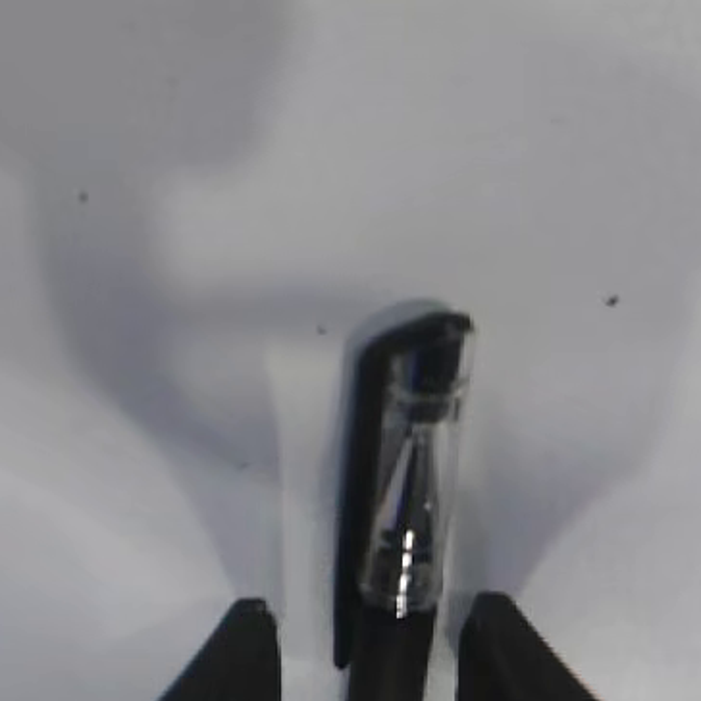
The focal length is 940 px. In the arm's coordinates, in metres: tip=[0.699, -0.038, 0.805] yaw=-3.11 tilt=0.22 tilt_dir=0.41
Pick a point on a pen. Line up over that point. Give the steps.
Pen: at (411, 482)
Where the gripper would land: (360, 624)
Error right in the picture ≈ 0.006 m
Error up in the picture ≈ 0.021 m
Picture right, in the arm's axes = (cos(yaw), sin(yaw)) = (cos(-3.11), sin(-3.11)) = (-1.000, -0.032)
Picture up, in the arm's axes = (-sin(yaw), cos(yaw)) = (0.032, -1.000)
Move = error right × picture right + error up × picture up = 0.006 × (-1.000, -0.032) + 0.021 × (0.032, -1.000) = (-0.005, -0.021) m
New position = tip + move = (0.699, -0.038) + (-0.005, -0.021) = (0.694, -0.059) m
Distance to move = √((-0.005)² + (-0.021)²) = 0.022 m
Already lined up (within 0.02 m)? 0.022 ≥ 0.02, so no
